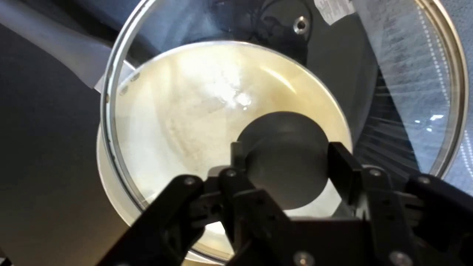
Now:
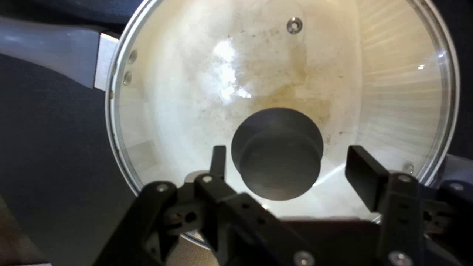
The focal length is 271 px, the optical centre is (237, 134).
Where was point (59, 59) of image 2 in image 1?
[75, 59]
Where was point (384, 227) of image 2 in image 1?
on the gripper
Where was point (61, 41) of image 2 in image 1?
[83, 47]
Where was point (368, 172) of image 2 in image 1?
on the gripper
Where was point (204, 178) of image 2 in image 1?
on the gripper
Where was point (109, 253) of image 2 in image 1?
on the gripper
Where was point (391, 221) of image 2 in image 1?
on the gripper
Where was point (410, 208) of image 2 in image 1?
on the gripper
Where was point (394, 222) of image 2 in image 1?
on the gripper
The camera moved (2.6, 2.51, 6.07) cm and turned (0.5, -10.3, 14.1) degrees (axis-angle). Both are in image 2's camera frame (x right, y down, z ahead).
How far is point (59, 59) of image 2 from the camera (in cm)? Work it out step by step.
In image 1: (75, 59)
Lens distortion: small
Corrected for the turn = (75, 59) rotated by (-0.5, 10.3, -14.1) degrees = (124, 100)
Disparity in x = 124 − 59 = 65 px
Pixels from centre = 124 − 237 = -113 px
Depth = (focal length × move right − pixels from centre × move ahead) ÷ disparity = (271 × 2.6 − (-113) × 6.07) ÷ 65 = (704.6 − (-685.91)) ÷ 65 = 1390.51 ÷ 65 = 21.4 cm
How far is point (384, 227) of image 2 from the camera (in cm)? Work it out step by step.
In image 1: it moves with the camera, so can't triangulate
Estimated depth ≈ 8.2 cm
